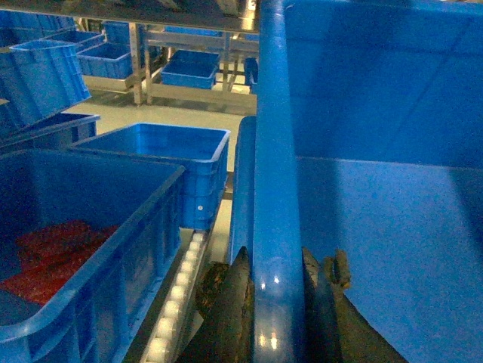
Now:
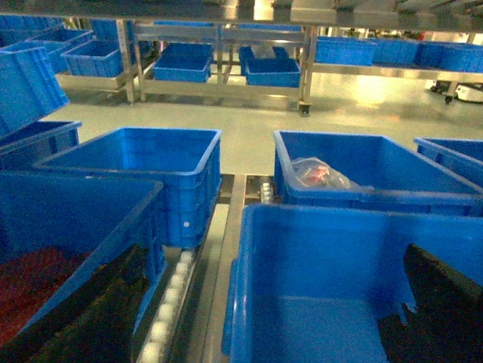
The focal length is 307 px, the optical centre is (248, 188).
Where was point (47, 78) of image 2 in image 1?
[74, 73]
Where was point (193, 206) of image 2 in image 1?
[207, 191]
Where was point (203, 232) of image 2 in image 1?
[213, 217]
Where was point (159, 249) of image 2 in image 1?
[177, 226]
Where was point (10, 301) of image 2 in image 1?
[49, 258]
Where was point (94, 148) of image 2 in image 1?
[115, 138]
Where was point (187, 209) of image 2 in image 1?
[202, 193]
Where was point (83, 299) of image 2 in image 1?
on the gripper
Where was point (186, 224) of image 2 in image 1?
[200, 207]
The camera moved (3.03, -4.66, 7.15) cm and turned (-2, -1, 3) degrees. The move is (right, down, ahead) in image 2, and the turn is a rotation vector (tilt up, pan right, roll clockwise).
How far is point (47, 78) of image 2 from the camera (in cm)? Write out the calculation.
Match in image 1: (74, 73)
Lens distortion: small
Corrected for the turn = (74, 73) rotated by (2, 1, -3) degrees = (73, 71)
Disparity in x = 73 - 47 = 26 px
Pixels from centre = 73 - 248 = -175 px
Depth = (focal length * move right - pixels from centre * move ahead) / disparity = (307 * 3.03 - (-175) * 7.15) / 26 = (930.21 - (-1251.25)) / 26 = 2181.46 / 26 = 83.9 cm
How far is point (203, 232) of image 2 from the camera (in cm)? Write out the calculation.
Match in image 1: (213, 217)
Lens distortion: small
Corrected for the turn = (213, 217) rotated by (2, 1, -3) degrees = (220, 208)
Disparity in y = 208 - 232 = -24 px
Pixels from centre = 208 - 188 = 20 px
Depth = (focal length * move down - pixels from centre * move ahead) / disparity = (307 * (-4.66) - 20 * 7.15) / (-24) = (-1430.62 - 143) / (-24) = -1573.62 / (-24) = 65.6 cm
